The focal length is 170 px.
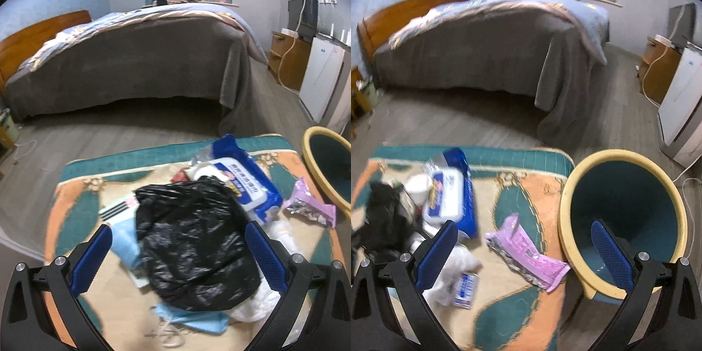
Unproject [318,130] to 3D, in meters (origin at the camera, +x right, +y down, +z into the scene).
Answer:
(0.369, -0.119, 0.300)

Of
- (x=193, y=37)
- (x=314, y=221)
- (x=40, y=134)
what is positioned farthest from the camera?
(x=40, y=134)

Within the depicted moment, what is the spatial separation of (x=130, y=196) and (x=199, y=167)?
111 millimetres

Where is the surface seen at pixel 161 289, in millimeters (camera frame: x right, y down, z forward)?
(-14, 104, 126)

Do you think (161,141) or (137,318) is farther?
(161,141)

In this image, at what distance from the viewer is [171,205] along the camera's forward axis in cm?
16.6

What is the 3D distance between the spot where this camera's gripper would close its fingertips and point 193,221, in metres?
0.030

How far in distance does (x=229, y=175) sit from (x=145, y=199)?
0.408 ft

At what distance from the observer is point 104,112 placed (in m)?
0.868

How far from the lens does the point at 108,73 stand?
23.84 inches

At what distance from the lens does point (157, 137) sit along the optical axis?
2.272 feet

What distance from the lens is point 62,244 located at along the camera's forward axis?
210 mm

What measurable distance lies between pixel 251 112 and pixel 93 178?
2.750ft

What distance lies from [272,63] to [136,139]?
60.43 inches

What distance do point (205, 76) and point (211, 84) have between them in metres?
0.039

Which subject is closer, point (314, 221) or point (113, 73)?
point (314, 221)

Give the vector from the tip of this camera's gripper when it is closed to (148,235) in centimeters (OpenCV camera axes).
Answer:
(-3.0, 2.3, 2.7)

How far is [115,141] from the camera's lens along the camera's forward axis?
0.698m

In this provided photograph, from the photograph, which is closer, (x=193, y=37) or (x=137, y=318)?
(x=137, y=318)

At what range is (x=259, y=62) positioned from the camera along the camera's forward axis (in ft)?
4.961

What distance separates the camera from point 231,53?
1.363ft

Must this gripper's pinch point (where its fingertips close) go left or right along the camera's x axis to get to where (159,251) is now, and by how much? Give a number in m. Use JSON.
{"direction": "left", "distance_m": 0.019}

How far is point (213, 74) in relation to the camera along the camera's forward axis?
510 millimetres

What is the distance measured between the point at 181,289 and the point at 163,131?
2.171ft

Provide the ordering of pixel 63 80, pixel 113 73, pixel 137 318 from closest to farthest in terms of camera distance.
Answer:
pixel 137 318 → pixel 113 73 → pixel 63 80

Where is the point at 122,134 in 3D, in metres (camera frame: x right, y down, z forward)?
(-0.246, -0.189, 0.724)

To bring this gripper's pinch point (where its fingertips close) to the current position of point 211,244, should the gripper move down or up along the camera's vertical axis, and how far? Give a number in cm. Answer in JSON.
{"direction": "down", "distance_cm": 2.7}
